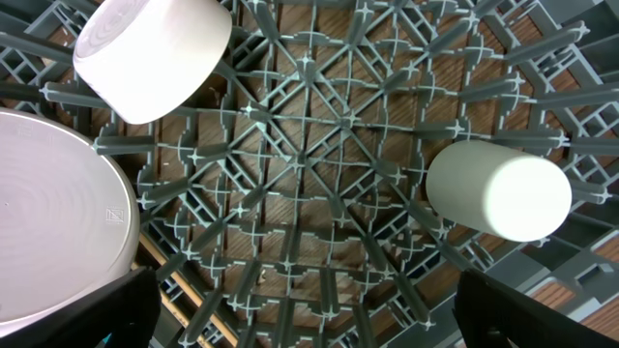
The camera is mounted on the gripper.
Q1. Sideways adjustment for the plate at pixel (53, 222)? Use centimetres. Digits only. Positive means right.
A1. -18.1

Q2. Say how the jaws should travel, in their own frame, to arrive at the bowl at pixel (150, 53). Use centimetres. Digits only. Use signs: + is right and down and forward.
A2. -9.9, -5.8, 13.6

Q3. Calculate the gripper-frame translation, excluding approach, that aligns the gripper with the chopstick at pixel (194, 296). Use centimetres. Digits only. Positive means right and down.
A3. -11.1, 16.8

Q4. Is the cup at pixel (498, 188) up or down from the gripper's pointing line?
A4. down

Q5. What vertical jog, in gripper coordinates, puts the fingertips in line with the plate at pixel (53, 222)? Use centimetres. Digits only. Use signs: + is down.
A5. 5.3

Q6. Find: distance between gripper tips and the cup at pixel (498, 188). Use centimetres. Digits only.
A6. 17.1

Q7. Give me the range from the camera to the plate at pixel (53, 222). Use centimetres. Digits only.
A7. 22.2

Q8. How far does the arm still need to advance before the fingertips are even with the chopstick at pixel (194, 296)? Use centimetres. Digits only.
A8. 15.7

